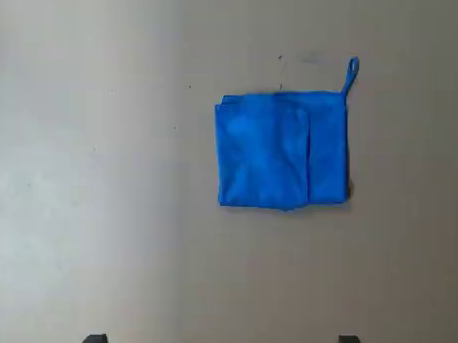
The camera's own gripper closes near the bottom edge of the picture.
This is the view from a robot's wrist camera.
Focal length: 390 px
depth reading for the small bright blue dishcloth (centimetres)	50.3
the small bright blue dishcloth offset from gripper (L/R) (centimetres; count right as positive)	+5.3
up-down alignment to the small bright blue dishcloth, tool frame (centimetres; use signs: + is up)	+9.4
